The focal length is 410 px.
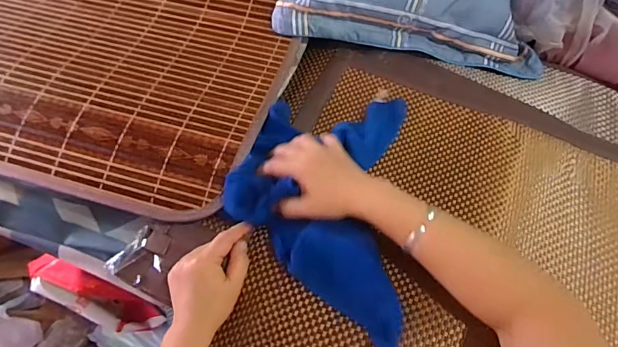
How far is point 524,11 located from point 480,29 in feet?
0.215

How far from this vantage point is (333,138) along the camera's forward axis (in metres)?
0.532

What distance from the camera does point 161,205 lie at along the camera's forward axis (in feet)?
1.658

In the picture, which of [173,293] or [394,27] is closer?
[173,293]

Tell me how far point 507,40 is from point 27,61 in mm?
711

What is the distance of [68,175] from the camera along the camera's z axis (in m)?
0.529

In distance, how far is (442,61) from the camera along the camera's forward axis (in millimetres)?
627

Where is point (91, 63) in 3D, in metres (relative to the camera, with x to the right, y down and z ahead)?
(-0.315, -0.160, 0.599)

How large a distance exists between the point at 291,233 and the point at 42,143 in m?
0.351

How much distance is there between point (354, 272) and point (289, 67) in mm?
320

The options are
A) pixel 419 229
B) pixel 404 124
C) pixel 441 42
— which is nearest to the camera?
pixel 419 229

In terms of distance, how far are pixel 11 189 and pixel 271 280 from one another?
0.436 metres

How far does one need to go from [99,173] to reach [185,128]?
0.120m

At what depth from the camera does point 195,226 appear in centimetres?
52.1

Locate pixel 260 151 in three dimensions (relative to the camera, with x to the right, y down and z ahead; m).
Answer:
(-0.060, -0.028, 0.516)

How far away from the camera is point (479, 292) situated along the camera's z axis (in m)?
0.397

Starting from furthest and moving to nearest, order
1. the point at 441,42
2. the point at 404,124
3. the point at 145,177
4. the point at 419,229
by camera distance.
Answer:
the point at 441,42, the point at 404,124, the point at 145,177, the point at 419,229

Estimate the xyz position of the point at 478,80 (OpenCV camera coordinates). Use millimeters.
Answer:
(257, -141, 614)

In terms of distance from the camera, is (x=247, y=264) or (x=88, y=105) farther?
(x=88, y=105)

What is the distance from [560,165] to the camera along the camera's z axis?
1.802 ft

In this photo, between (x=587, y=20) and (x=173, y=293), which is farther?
(x=587, y=20)

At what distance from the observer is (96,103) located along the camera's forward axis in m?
0.560

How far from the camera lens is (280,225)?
474 millimetres
